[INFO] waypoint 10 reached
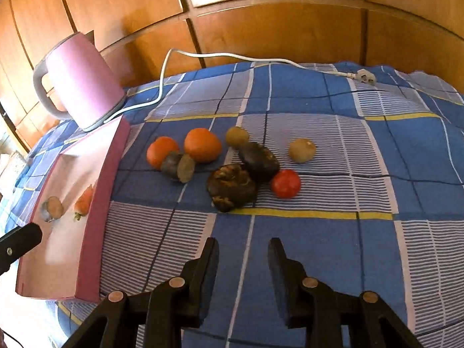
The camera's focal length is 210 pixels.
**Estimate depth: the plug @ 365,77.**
27.3 centimeters.

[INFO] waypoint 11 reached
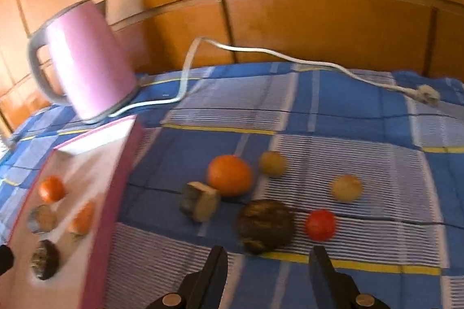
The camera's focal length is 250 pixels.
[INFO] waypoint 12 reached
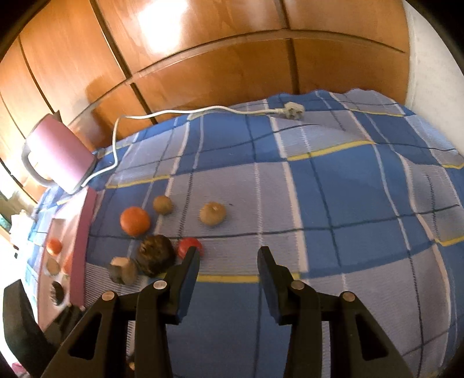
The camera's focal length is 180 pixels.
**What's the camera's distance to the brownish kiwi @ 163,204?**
22.0 centimeters.

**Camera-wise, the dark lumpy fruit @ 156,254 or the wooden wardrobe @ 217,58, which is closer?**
The dark lumpy fruit.

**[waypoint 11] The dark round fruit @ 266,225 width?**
4.7 centimeters.

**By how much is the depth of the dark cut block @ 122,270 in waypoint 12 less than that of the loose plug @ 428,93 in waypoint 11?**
13.6 centimeters.

